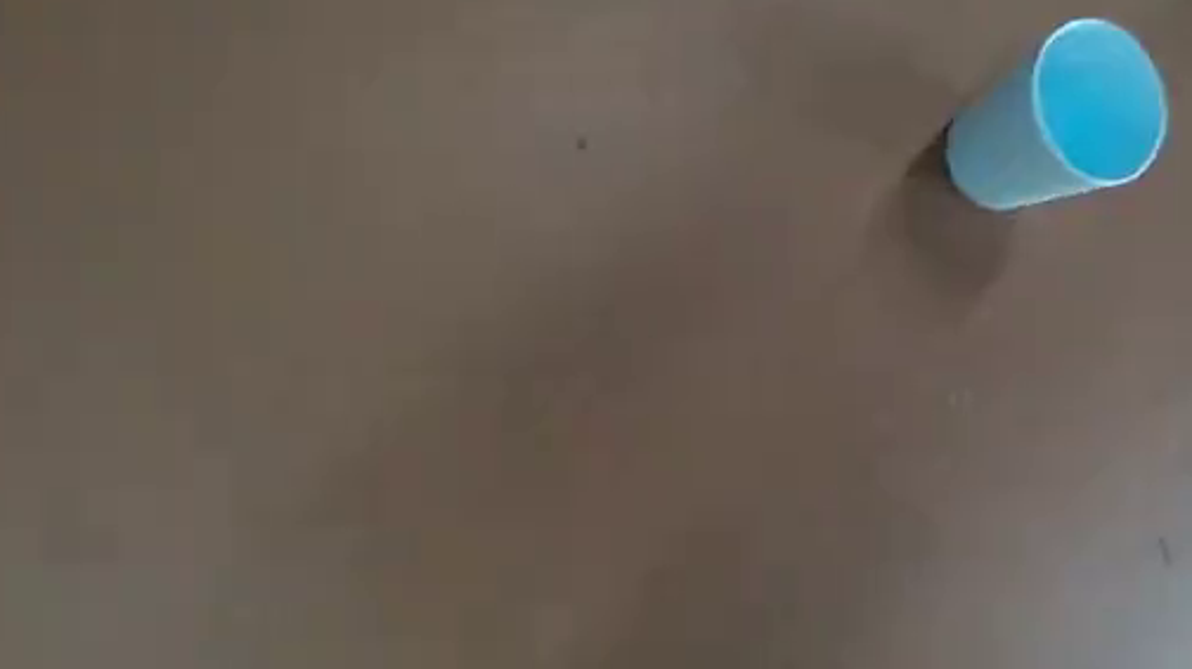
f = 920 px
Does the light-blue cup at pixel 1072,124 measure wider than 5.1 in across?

No.

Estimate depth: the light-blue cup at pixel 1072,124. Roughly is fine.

18 in.

